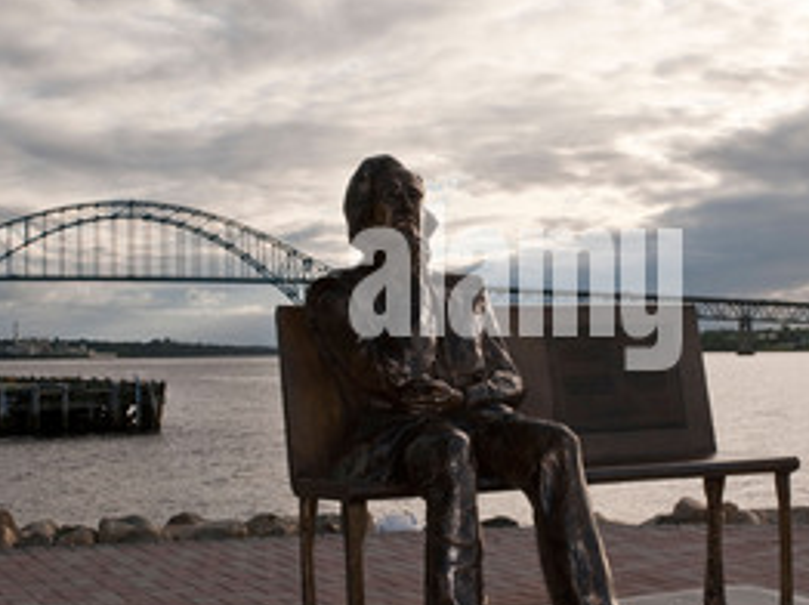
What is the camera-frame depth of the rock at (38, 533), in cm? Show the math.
Edge pixels: (19, 534), (58, 532)
True span across the view: about 22.7 cm
Span in pixels = sqrt((58 - 19)^2 + (534 - 532)^2) = 39 px
Focal length: about 1350 px
Distance from the camera = focal length * true span / span in pixels = 1350 * 22.7 / 39 = 785.8 cm
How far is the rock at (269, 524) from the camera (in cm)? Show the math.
Edge pixels: (244, 524), (295, 524)
True span across the view: about 32.3 cm
Span in pixels = 295 - 244 = 51 px
Distance from the camera = focal length * true span / span in pixels = 1350 * 32.3 / 51 = 855.0 cm
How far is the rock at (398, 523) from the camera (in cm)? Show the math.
Edge pixels: (374, 525), (422, 522)
True span across the view: about 31.1 cm
Span in pixels = sqrt((422 - 374)^2 + (525 - 522)^2) = 48 px
Distance from the camera = focal length * true span / span in pixels = 1350 * 31.1 / 48 = 874.7 cm
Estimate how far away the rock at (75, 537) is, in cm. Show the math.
Edge pixels: (54, 538), (96, 535)
True span across the view: about 25.0 cm
Span in pixels = sqrt((96 - 54)^2 + (538 - 535)^2) = 42 px
Distance from the camera = focal length * true span / span in pixels = 1350 * 25.0 / 42 = 803.6 cm
